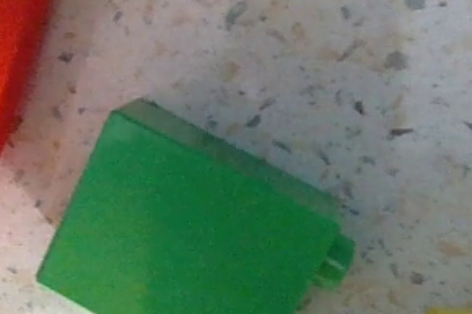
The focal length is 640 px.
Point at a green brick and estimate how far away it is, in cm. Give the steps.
Position in the image: (184, 264)
Opposite edges: (76, 185), (301, 302)
Span in the image = √((301 - 76)² + (302 - 185)²) = 254 px
True span ≈ 3.9 cm
Depth = focal length · true span / span in the image = 640 · 3.9 / 254 = 9.8 cm
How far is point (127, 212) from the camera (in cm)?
9.8
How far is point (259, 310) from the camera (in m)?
0.097
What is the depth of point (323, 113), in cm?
10.6
